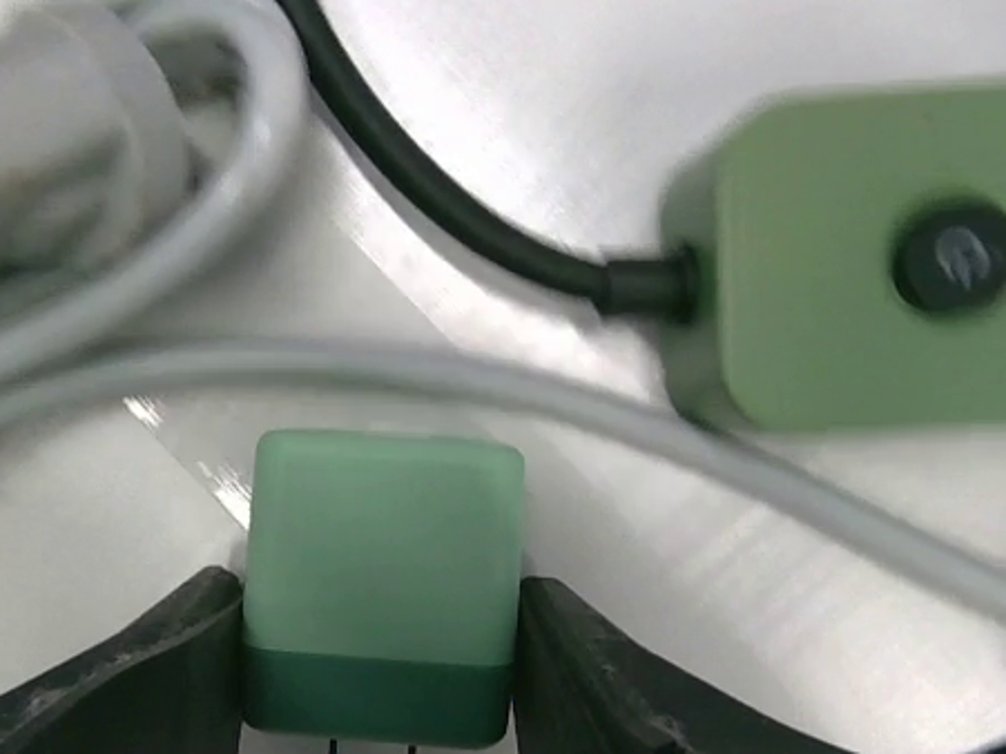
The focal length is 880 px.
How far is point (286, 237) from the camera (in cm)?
14.5
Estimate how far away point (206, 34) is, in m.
0.12
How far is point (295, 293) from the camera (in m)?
0.15
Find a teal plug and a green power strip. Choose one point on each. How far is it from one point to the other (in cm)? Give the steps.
Teal plug: pixel (387, 538), depth ≈ 12.7 cm
Green power strip: pixel (902, 246), depth ≈ 11.2 cm
Difference across the image ≈ 7.7 cm
Depth difference = 12.7 − 11.2 = 1.5 cm
Distance = √(difference across the image² + depth difference²) = √(7.7² + 1.5²) = 7.8 cm
